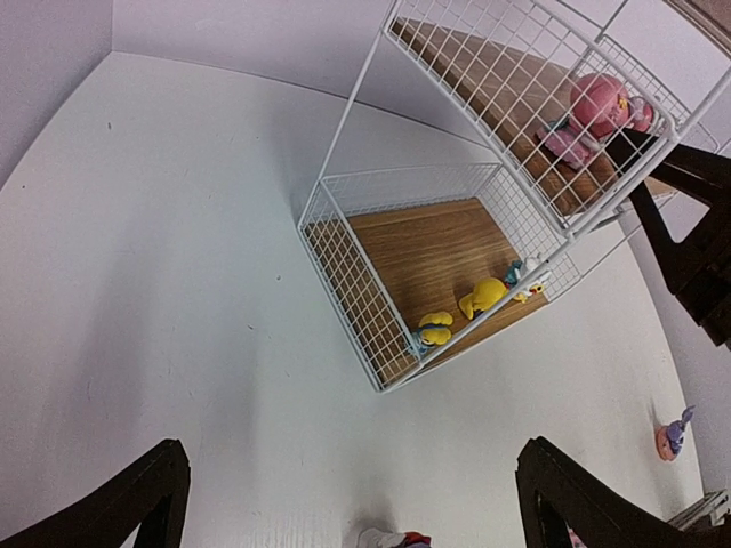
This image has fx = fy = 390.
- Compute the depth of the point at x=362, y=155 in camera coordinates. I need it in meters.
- 0.538 meters
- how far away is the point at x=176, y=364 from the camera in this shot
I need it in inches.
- 11.8 inches
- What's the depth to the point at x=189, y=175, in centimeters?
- 41.2 centimeters
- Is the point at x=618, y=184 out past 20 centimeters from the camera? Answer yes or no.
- No
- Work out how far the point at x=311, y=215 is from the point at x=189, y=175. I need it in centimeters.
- 15.1 centimeters
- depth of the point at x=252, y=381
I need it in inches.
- 12.5 inches
